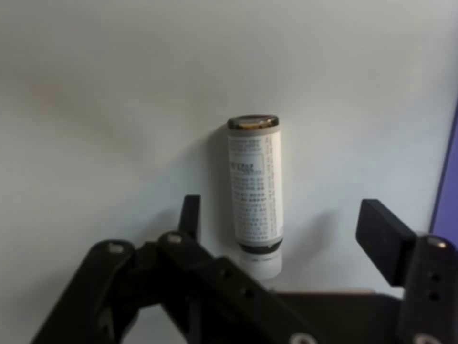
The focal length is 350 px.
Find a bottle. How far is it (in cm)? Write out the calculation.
Location: (258, 186)
Opposite edges: (231, 198), (282, 196)
Span in the image = √((282 - 231)² + (198 - 196)²) = 51 px
True span ≈ 2.3 cm
Depth = focal length · true span / span in the image = 350 · 2.3 / 51 = 15.8 cm
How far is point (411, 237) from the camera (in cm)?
12.7
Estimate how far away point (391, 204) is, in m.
0.181
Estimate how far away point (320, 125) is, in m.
0.169
